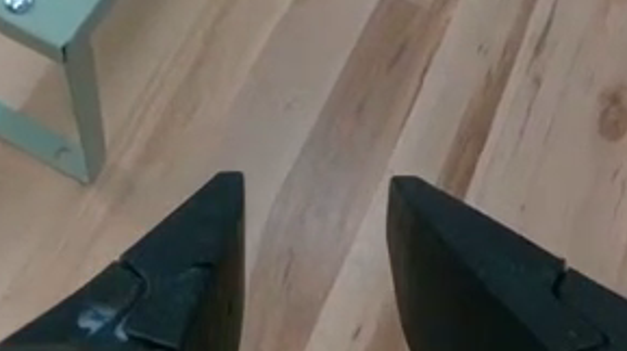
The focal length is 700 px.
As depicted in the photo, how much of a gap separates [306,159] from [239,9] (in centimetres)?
9.6

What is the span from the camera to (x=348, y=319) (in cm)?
34.9

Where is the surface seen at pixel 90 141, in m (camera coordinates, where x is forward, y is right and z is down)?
(0.299, -0.097, -0.015)

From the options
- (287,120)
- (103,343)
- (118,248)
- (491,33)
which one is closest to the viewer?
(103,343)

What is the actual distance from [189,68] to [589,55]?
0.796 feet

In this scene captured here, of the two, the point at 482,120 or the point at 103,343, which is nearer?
the point at 103,343

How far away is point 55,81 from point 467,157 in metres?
0.225

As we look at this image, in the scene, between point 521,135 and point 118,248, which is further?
point 521,135

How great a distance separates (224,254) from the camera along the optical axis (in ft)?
0.270

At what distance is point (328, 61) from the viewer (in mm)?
394

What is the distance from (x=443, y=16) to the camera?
422 mm

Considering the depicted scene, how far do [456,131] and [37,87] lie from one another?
22.7cm

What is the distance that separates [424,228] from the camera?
8.8 centimetres

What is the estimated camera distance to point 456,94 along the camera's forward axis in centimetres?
40.6

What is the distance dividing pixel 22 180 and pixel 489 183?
0.795 feet

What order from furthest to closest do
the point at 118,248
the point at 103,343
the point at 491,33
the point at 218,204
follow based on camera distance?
the point at 491,33 → the point at 118,248 → the point at 218,204 → the point at 103,343

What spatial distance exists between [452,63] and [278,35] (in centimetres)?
10.3

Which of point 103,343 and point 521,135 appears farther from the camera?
point 521,135

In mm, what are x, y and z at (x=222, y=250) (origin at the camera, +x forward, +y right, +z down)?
(81, -11, 8)

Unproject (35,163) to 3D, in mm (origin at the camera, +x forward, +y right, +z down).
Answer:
(338, -137, -6)

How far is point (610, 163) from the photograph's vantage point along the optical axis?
41.3 cm

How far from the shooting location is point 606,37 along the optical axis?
0.444 m

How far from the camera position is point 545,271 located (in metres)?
0.076
